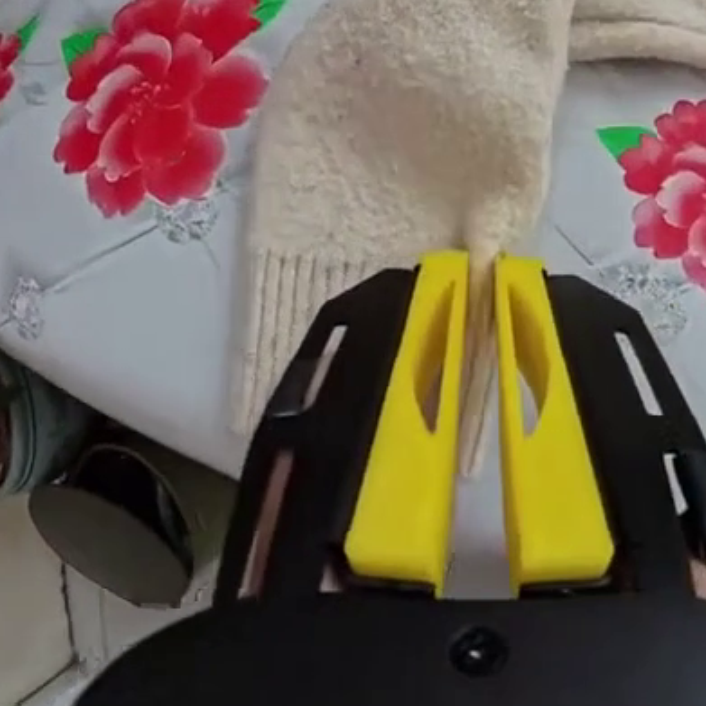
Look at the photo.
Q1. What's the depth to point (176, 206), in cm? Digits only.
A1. 24.2

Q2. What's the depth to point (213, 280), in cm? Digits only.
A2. 23.7

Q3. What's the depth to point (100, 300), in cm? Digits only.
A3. 25.9

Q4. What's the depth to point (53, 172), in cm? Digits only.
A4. 27.0

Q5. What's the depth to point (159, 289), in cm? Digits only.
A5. 24.7

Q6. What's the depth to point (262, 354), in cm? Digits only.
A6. 22.7

